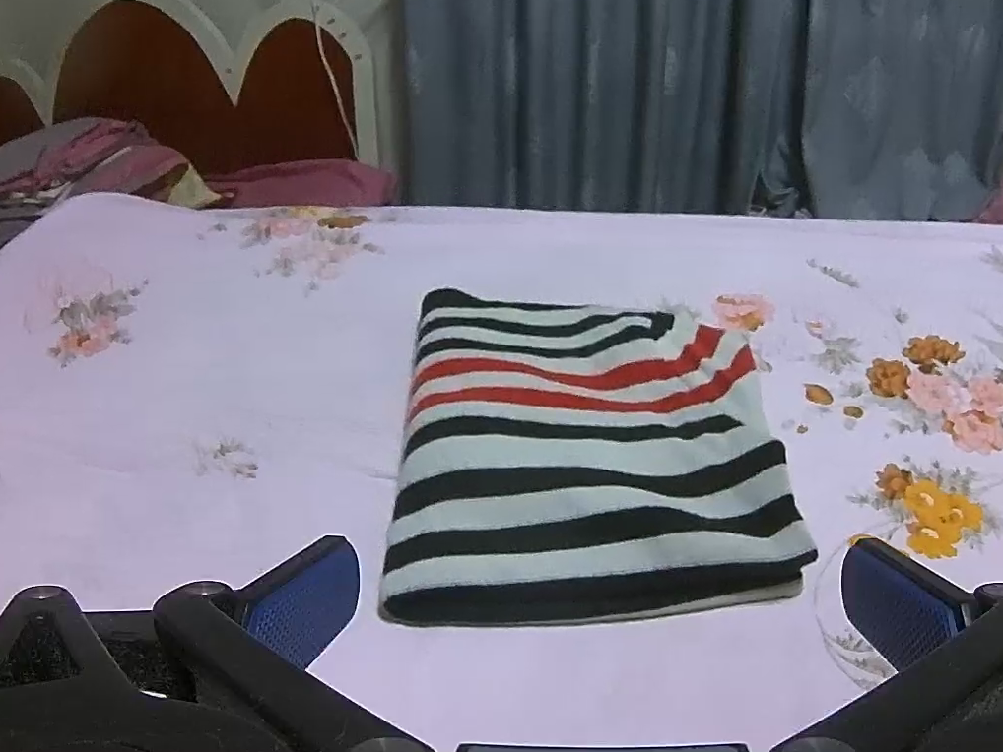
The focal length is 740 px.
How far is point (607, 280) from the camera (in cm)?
67.1
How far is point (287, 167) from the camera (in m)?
1.750
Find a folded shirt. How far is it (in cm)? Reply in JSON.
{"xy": [594, 464], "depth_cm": 40.1}
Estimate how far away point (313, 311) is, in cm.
60.6
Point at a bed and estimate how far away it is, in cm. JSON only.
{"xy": [140, 434], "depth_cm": 45.2}
